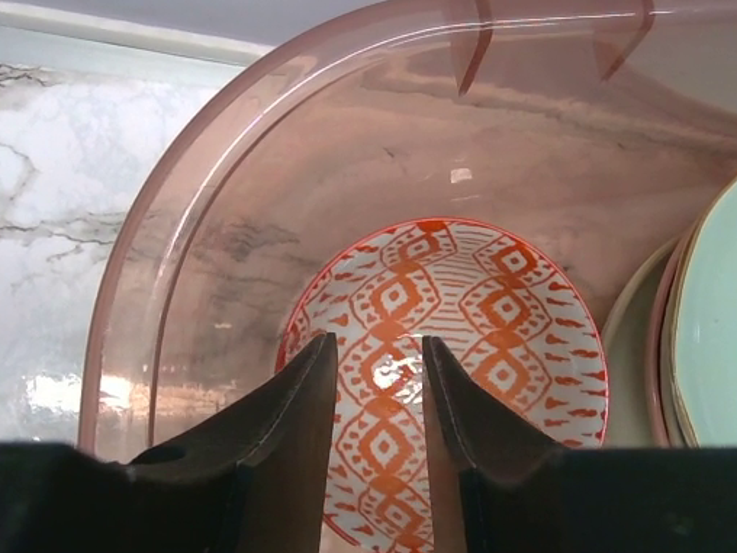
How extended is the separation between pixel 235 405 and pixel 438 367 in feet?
0.137

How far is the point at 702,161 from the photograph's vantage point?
30.9cm

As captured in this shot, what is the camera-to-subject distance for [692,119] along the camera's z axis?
24.2cm

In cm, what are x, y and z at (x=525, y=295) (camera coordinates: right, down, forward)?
(6.1, 0.7, 21.6)

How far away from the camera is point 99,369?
111 millimetres

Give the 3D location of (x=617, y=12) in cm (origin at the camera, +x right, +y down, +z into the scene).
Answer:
(6.1, -6.5, 13.5)

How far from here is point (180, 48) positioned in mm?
291

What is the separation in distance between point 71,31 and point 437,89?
0.740ft

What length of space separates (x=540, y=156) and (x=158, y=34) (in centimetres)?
20.6

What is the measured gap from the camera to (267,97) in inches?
4.82

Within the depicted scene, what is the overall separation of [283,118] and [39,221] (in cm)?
19.6

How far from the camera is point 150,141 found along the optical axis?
0.280 meters

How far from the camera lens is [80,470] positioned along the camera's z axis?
4.0 cm

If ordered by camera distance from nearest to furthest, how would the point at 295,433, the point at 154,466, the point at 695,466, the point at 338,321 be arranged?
the point at 695,466 → the point at 154,466 → the point at 295,433 → the point at 338,321

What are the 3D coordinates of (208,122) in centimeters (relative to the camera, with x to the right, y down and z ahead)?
(-3.3, -3.2, 12.1)

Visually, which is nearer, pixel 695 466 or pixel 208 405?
pixel 695 466

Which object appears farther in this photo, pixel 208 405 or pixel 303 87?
pixel 208 405

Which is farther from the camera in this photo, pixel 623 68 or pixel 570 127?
pixel 570 127

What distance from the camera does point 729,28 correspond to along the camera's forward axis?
0.146 m

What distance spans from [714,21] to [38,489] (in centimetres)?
17.2

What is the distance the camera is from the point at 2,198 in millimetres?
268

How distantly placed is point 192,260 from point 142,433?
3.5 cm

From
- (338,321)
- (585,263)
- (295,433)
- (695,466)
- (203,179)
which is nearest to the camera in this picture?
(695,466)
